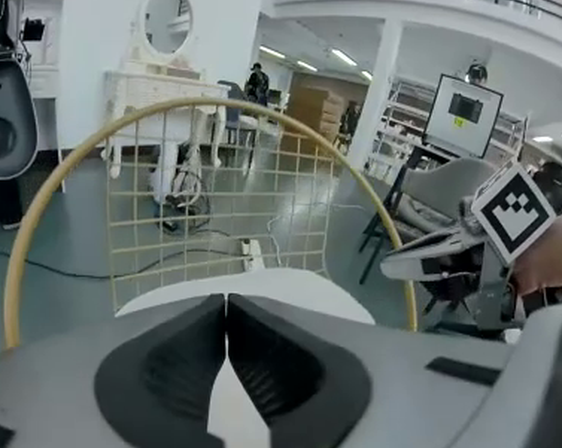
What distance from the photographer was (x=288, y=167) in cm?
261.8

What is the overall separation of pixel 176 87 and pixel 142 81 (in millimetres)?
259

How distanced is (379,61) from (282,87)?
3002 millimetres

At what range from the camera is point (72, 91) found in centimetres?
95.7

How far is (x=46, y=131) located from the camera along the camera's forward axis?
96.8 centimetres

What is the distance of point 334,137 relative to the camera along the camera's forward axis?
369.6 centimetres

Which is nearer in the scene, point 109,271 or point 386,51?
point 109,271

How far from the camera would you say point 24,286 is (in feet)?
1.615

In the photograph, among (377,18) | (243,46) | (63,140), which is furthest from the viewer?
(377,18)

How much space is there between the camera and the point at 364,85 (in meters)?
4.695

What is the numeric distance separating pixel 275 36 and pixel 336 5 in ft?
7.260

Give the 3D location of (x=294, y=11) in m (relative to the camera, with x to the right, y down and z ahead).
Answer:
(0.456, -3.532, 2.867)

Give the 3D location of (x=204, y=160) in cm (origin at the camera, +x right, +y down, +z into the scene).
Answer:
(-71.1, -60.6, 199.1)

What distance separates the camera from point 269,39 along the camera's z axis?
420.3 cm

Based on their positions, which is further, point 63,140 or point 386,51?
point 386,51

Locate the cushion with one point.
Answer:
(316, 289)

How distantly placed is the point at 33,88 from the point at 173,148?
821mm

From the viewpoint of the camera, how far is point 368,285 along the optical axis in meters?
1.304
